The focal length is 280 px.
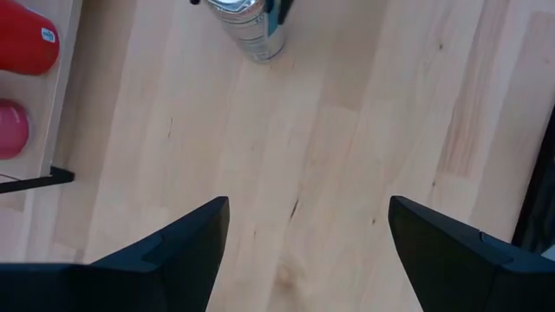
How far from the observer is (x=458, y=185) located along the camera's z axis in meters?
0.299

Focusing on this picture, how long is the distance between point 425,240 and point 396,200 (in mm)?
20

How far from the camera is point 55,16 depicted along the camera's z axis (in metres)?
0.290

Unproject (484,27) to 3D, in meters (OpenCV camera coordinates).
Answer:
(0.213, -0.137, 0.289)

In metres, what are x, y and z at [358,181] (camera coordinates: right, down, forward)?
(0.087, 0.025, 0.310)

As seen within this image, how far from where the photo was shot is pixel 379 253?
1.022 ft

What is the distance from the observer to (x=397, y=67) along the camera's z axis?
0.299m

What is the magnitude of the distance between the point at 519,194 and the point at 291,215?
24.3 cm

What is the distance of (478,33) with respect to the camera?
290 mm

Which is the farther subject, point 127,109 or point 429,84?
point 127,109

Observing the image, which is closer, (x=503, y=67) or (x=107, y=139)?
(x=503, y=67)

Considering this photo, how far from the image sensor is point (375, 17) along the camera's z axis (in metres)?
0.299

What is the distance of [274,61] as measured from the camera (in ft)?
1.027

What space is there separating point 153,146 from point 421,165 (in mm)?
305

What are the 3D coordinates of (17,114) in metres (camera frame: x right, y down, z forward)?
(-0.267, -0.045, 0.283)

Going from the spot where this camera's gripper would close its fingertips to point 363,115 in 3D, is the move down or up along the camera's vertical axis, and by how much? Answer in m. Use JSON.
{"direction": "up", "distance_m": 0.066}

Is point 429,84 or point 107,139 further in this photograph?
point 107,139

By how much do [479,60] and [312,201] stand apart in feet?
0.756

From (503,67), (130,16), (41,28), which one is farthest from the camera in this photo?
(130,16)

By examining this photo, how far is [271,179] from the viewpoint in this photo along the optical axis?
1.050 feet

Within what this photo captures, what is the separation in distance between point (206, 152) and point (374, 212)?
202 millimetres

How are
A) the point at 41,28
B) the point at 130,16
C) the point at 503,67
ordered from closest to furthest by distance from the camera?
1. the point at 41,28
2. the point at 503,67
3. the point at 130,16

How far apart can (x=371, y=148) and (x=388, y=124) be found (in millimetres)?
31

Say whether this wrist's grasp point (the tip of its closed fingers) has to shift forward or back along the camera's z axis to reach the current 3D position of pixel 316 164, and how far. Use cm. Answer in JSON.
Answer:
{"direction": "forward", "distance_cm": 20.4}

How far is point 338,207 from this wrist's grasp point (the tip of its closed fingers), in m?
0.214

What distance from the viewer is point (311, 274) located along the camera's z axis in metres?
0.321

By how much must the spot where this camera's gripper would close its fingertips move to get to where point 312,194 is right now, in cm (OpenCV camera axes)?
(2.6, 2.1, 20.6)
